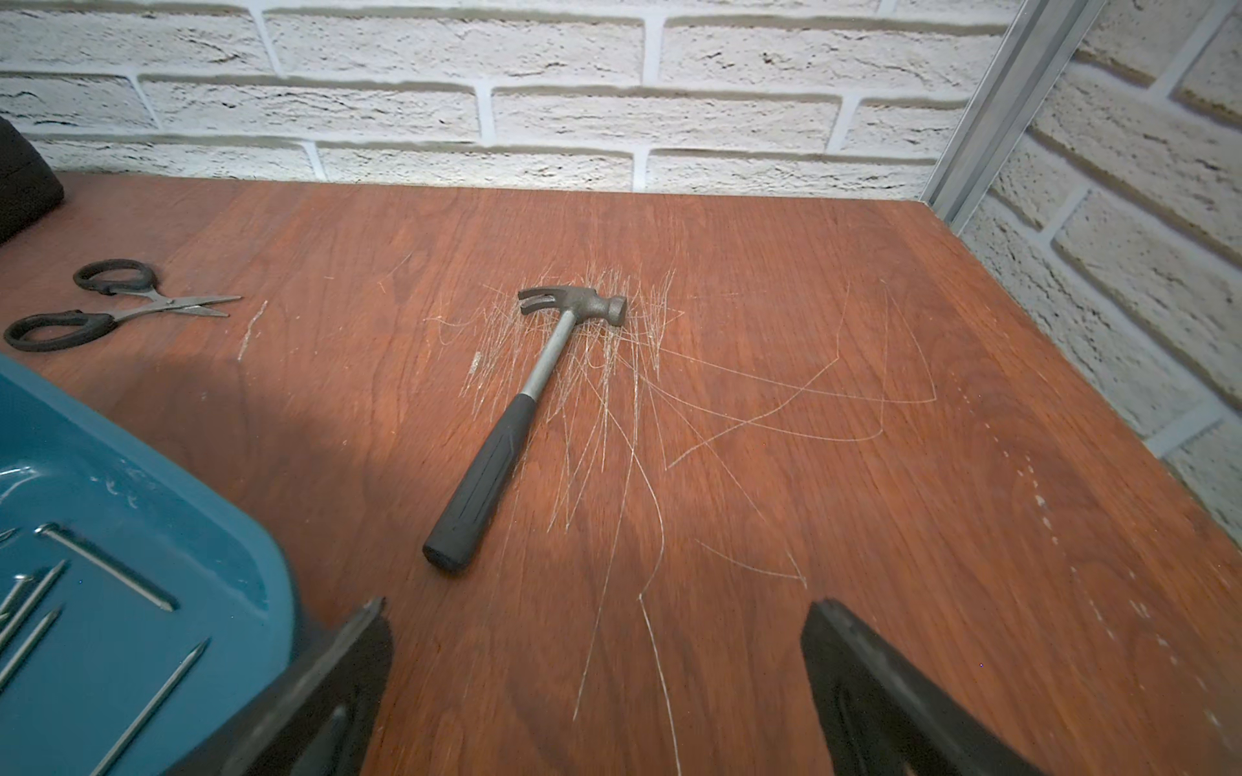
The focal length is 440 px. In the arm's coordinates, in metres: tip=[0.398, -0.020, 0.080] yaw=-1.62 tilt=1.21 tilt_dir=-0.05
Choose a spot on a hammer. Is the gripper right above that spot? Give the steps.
Hammer: at (463, 524)
Where the gripper would land: (606, 694)
Gap right in the picture ~ -0.055 m
Gap up in the picture ~ 0.049 m
Picture right, in the arm's axes = (cos(yaw), sin(yaw)) = (cos(-1.62), sin(-1.62)) = (-0.049, -0.999)
Picture up, in the arm's axes = (-sin(yaw), cos(yaw)) = (0.999, -0.049)
Move = gap right * picture right + gap up * picture up = -0.055 * (-0.049, -0.999) + 0.049 * (0.999, -0.049) = (0.052, 0.053) m
New position = tip + move = (0.398, -0.020) + (0.052, 0.053) = (0.450, 0.033) m
Distance to move = sqrt(0.052**2 + 0.053**2) = 0.074 m
Lined up (within 0.02 m)? 0.074 >= 0.02, so no
